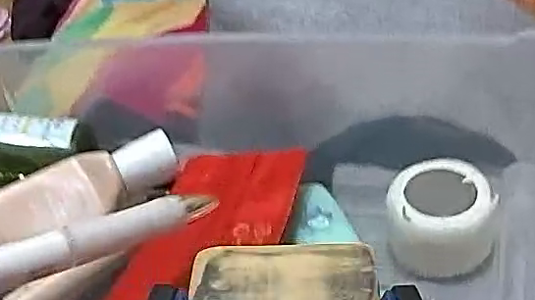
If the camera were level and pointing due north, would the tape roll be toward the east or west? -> East.
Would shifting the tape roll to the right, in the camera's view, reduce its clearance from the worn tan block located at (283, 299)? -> No.
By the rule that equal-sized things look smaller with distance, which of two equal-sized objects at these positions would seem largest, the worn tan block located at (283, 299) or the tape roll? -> The worn tan block.
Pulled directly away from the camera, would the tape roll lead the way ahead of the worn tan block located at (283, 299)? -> Yes.
